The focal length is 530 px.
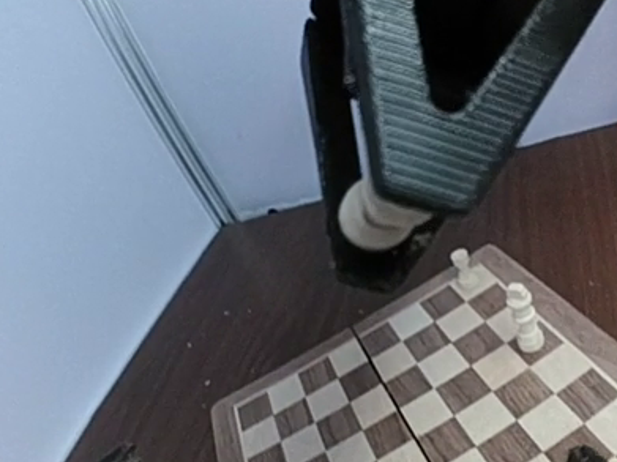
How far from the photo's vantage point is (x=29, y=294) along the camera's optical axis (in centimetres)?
57.3

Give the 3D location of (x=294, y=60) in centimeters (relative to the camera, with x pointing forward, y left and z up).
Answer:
(70.9, 2.1, 23.5)

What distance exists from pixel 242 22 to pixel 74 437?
1.909 feet

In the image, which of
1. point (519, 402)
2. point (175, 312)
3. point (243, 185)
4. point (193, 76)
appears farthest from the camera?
point (243, 185)

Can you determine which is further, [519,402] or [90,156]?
[90,156]

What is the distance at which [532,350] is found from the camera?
332 millimetres

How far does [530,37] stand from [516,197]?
0.485 metres

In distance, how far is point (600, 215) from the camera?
439mm

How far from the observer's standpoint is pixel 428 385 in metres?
0.354

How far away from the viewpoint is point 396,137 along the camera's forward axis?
0.075 m

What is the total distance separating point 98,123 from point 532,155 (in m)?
0.588

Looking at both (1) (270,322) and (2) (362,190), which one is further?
(1) (270,322)

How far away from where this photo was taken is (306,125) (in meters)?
0.763

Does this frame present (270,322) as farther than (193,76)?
No

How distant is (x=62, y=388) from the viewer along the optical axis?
1.892 ft

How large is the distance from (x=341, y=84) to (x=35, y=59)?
66.1 centimetres

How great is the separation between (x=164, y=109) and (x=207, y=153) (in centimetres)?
10.2

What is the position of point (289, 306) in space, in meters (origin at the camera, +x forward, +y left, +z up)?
(0.568, 0.021, -0.081)

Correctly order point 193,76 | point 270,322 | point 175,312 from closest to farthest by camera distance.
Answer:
point 270,322 → point 175,312 → point 193,76

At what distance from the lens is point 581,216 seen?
0.451 metres

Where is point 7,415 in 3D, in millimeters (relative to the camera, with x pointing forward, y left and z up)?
(507, 337, -206)

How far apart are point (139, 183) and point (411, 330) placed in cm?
51.0

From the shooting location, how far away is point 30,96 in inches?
24.60
